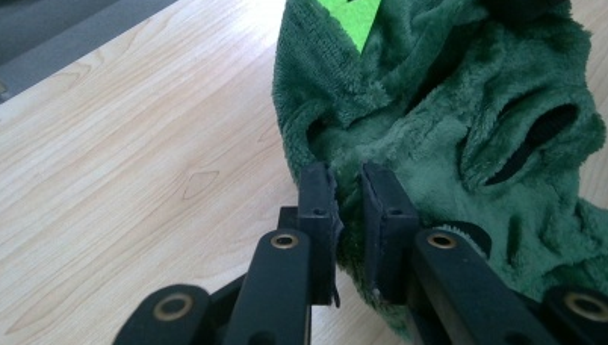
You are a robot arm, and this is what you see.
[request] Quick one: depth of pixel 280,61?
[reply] The camera sees pixel 280,61 at a depth of 133 mm.
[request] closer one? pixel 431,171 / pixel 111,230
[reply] Of pixel 431,171 and pixel 111,230, the shallower in depth is pixel 431,171.
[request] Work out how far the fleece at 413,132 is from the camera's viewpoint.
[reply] The scene depth at the fleece at 413,132 is 120 mm.
